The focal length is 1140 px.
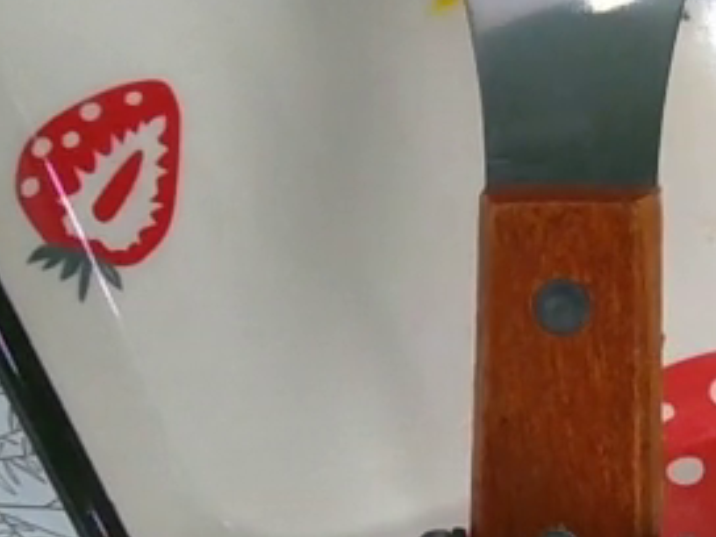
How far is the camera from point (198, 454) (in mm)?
247

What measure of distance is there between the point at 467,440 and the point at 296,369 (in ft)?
0.125

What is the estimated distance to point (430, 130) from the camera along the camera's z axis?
0.722ft

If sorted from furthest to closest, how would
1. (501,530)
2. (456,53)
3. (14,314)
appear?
(14,314)
(456,53)
(501,530)

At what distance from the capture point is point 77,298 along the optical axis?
0.242m

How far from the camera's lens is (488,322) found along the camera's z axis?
0.451 feet

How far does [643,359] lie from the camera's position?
133mm

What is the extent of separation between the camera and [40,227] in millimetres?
239

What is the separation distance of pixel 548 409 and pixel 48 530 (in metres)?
0.165

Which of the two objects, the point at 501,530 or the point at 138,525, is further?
the point at 138,525

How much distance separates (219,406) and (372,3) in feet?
0.287

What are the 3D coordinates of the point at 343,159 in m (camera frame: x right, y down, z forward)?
(-0.002, -0.020, 0.225)

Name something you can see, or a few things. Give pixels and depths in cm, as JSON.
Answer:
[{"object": "scraper", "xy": [567, 380], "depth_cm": 13.4}]

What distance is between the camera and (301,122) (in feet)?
0.739

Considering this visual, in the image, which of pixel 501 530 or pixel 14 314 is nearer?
pixel 501 530

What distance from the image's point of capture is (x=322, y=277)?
232 mm

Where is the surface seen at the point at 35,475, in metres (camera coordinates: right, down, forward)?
(-0.070, 0.046, 0.262)
